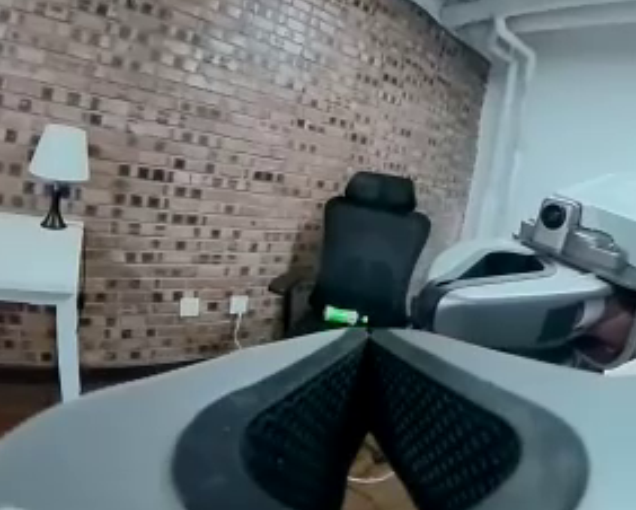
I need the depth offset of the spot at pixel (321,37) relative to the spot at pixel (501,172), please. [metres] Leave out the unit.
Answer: -0.71
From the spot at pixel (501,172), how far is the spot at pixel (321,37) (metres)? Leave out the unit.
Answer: 1.60
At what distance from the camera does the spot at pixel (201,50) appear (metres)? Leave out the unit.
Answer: 1.23
